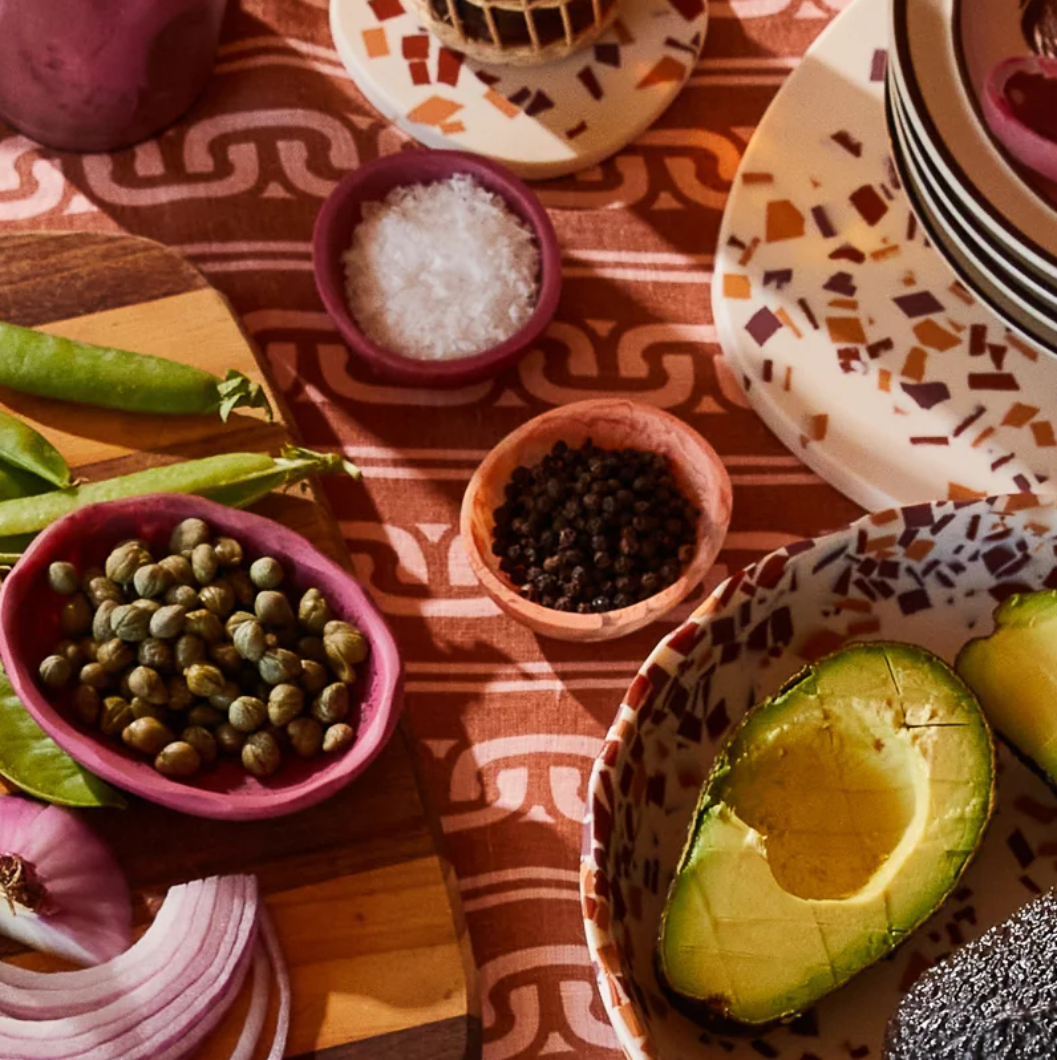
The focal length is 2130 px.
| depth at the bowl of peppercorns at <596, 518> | 21.8 inches. |
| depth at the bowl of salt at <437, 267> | 23.2 inches. |
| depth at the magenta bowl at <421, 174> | 23.7 inches. |
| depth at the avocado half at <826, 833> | 19.0 inches. |
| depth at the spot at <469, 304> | 23.1 inches. |
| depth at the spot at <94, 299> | 23.1 inches. |
